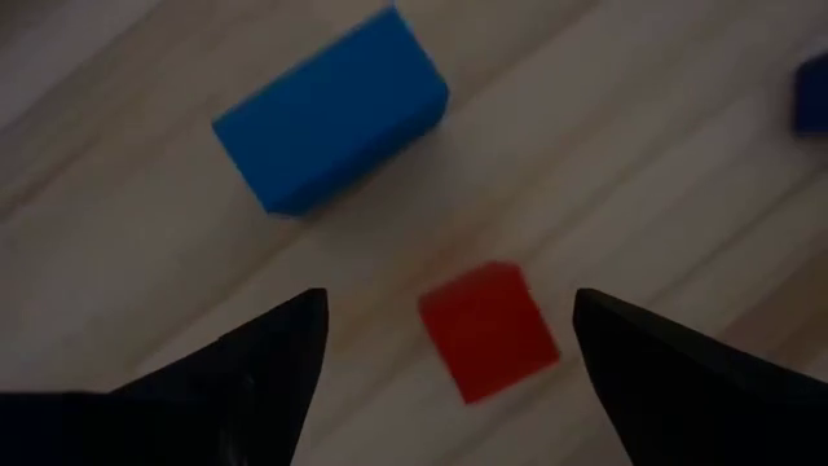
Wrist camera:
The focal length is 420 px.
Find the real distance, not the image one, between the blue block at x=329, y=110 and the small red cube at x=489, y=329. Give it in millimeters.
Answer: 74 millimetres.
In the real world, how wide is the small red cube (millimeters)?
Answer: 29 millimetres.
